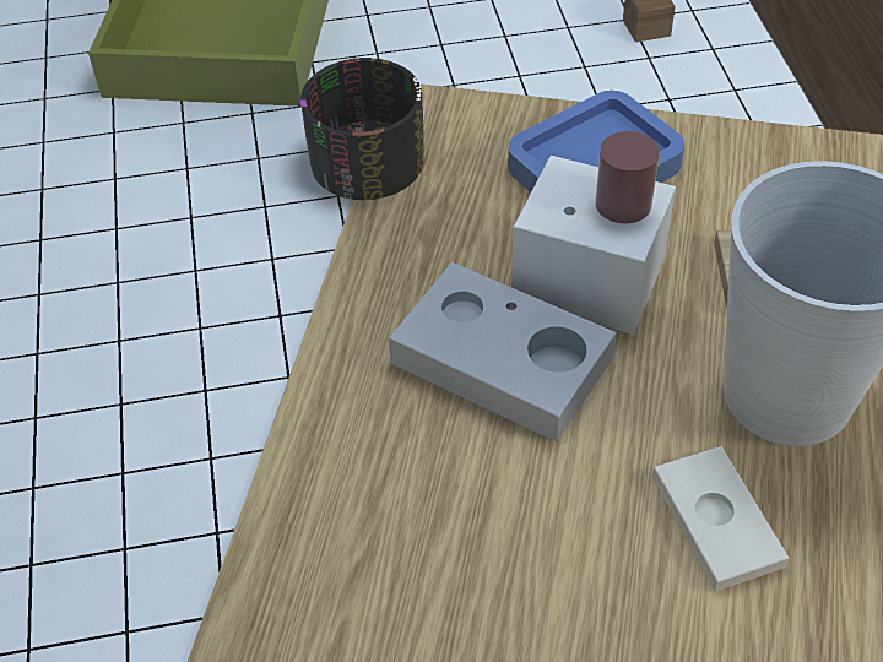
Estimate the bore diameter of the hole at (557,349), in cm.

2.9 cm

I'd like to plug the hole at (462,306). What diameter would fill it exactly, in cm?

2.1 cm

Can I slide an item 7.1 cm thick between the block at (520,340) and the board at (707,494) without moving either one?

no

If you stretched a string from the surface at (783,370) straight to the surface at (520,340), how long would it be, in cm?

12.8 cm

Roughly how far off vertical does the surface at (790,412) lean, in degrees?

7°

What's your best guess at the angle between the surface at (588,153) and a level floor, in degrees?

0°

